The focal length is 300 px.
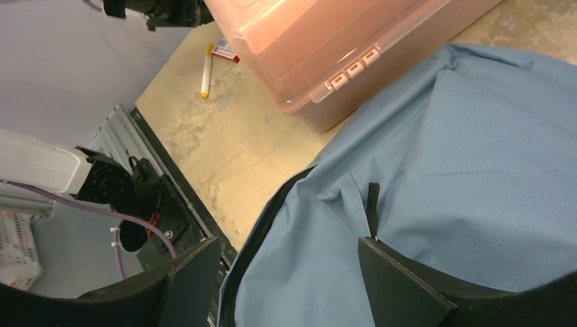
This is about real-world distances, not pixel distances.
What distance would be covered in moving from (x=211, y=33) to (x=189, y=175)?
309mm

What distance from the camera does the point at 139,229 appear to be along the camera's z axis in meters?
0.535

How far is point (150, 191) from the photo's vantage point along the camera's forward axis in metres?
0.509

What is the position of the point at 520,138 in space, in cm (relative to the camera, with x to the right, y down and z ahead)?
(16.6, -2.1, 21.4)

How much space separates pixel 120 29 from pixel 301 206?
1.839 ft

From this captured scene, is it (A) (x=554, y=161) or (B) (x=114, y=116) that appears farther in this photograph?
(B) (x=114, y=116)

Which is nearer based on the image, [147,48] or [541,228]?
[541,228]

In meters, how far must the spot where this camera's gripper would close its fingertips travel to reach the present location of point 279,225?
0.173

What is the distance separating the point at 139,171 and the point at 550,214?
1.991ft

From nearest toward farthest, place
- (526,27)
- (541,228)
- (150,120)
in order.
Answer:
(541,228)
(526,27)
(150,120)

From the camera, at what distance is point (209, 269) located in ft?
0.406

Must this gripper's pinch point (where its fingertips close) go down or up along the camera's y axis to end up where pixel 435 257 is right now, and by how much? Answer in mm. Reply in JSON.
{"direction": "down", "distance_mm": 35}

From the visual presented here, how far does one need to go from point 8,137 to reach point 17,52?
299 millimetres

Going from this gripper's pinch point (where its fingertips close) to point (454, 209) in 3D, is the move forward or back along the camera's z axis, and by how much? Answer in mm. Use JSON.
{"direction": "forward", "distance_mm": 65}

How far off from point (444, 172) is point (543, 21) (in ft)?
0.897

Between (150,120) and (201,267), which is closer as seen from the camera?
(201,267)

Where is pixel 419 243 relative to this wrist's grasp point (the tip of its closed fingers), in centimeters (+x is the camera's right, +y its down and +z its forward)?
(10.1, 2.4, 8.5)

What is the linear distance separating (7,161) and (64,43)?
329 millimetres

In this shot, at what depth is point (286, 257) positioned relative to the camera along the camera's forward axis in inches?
12.44

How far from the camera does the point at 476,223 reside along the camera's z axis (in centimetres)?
20.0

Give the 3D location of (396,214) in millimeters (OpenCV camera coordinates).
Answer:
(83, 38, 238)

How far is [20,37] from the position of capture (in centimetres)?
51.0

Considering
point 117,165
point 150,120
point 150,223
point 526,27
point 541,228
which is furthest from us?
point 150,120

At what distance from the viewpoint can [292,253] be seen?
0.317 m

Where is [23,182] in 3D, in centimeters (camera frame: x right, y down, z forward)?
(-33.3, 1.9, 36.0)

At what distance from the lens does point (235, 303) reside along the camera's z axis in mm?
314

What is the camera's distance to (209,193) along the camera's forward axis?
0.498m
